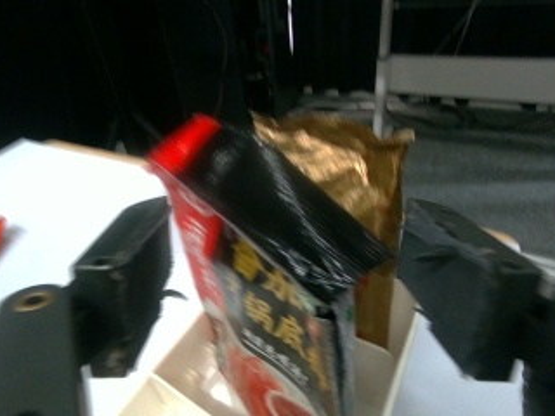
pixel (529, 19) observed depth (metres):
1.5
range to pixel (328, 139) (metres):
0.2
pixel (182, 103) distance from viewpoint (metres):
1.6
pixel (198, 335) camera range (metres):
0.3
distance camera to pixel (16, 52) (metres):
1.2
